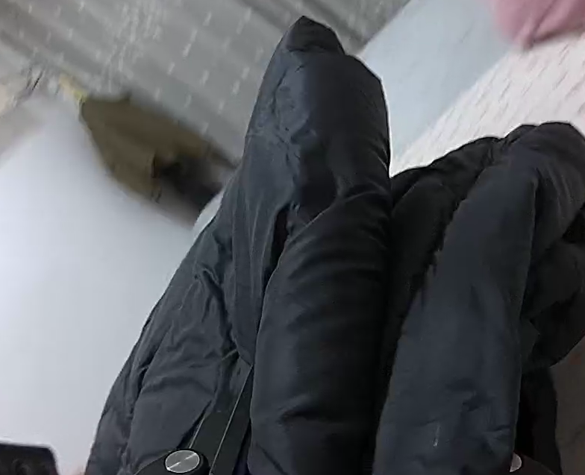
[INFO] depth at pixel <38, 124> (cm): 244
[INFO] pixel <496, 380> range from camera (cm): 7
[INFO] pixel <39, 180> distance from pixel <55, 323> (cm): 85
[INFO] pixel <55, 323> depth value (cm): 185
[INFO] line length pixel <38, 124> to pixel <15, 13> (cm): 86
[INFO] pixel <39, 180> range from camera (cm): 223
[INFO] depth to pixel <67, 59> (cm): 254
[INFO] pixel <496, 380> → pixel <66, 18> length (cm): 308
